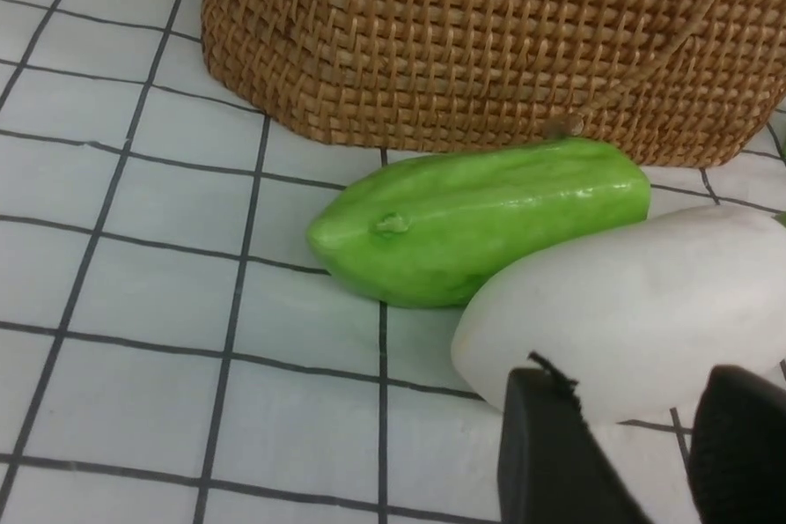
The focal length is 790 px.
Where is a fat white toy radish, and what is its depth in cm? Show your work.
Position in the image: (667, 297)
Edge pixels: (608, 231), (658, 412)
Span in the image = √((658 − 608)² + (412 − 231)²) = 188 px
True span ≈ 5.1 cm
Depth = focal length × true span ÷ span in the image = 790 × 5.1 ÷ 188 = 21.4 cm
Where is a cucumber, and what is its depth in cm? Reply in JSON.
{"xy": [417, 233], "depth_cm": 23.2}
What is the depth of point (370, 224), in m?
0.231
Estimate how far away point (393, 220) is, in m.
0.228
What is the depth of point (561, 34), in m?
0.277
